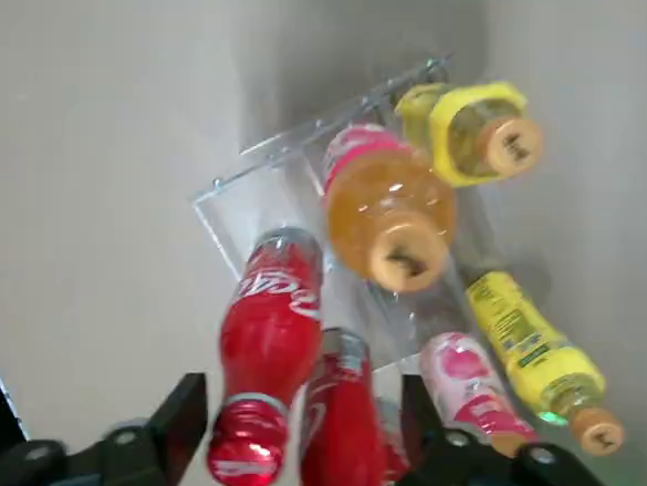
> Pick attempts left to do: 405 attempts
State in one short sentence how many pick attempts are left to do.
There are 405 pick attempts left to do.
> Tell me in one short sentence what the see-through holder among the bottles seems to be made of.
It seems to be made of clear plastic.
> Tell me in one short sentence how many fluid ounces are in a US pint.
A US pint has 16 US fluid ounces.
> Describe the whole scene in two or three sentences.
Several small bottles, some with red wrapping and others with yellow or pink labels, are gathered around a clear plastic holder on a plain pale surface. Two dark gripper fingers reach in from the bottom edge of the view.
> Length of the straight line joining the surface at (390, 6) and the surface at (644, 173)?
32 cm
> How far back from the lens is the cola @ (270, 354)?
18 cm
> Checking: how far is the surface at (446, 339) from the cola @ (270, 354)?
27 cm
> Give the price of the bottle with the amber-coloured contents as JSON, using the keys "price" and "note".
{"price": null, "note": "The price can't be told from the photo."}
